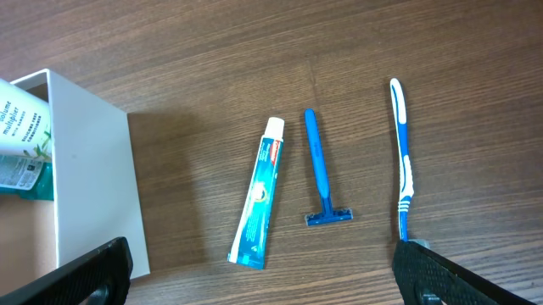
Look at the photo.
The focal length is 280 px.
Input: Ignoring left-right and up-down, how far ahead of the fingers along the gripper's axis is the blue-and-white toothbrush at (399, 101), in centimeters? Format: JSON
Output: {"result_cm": 18.9}
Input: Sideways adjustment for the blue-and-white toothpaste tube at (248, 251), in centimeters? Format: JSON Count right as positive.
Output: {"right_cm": -2.0}
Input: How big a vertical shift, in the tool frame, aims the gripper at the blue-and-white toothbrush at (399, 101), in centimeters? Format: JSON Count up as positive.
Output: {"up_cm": 0.6}
